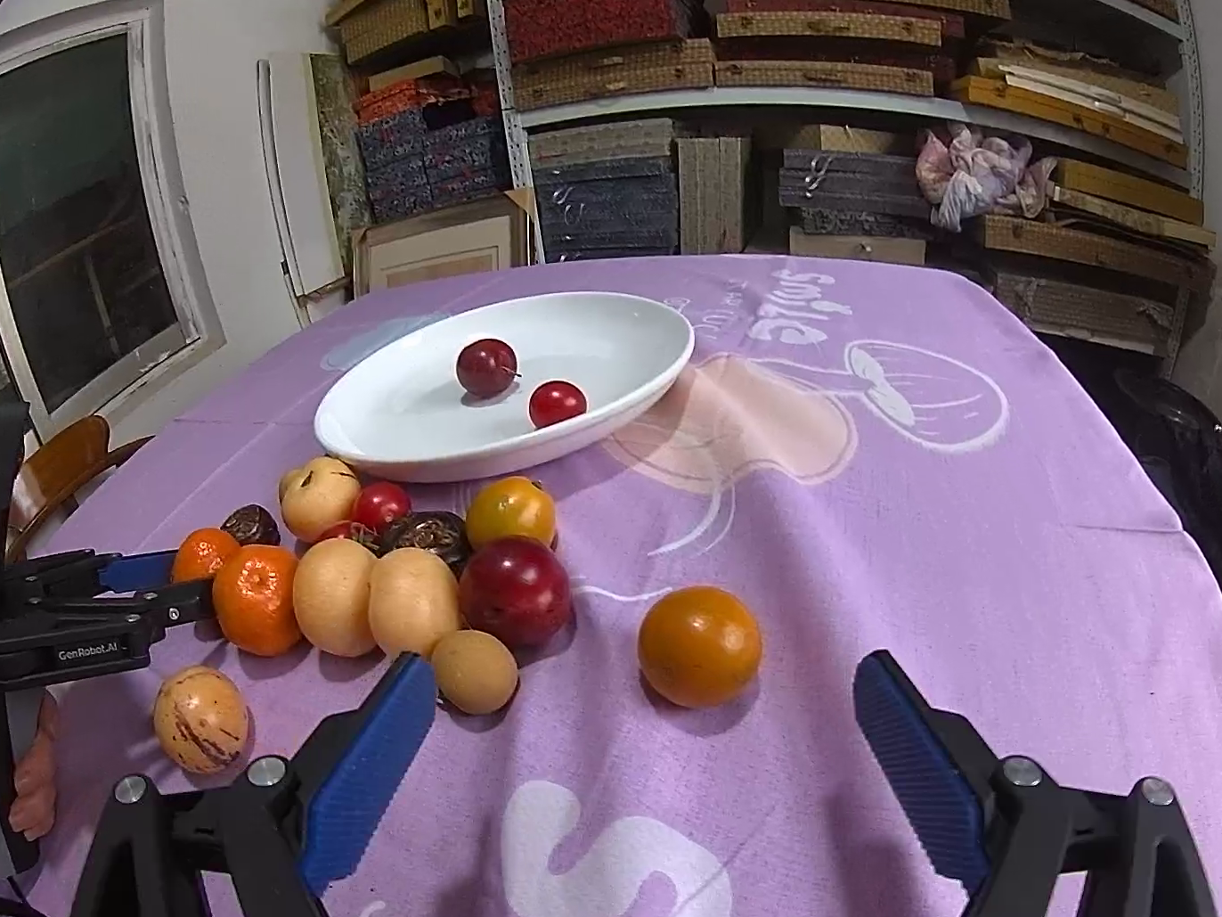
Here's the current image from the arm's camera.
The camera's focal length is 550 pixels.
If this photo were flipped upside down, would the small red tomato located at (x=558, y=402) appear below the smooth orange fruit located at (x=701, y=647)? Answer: yes
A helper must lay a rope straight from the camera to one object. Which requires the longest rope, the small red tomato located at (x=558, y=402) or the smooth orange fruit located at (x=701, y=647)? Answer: the small red tomato
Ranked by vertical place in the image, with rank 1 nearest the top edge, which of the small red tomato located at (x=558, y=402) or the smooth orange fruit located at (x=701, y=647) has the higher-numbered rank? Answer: the smooth orange fruit
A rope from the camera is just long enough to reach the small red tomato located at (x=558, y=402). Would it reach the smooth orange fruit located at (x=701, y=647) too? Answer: yes
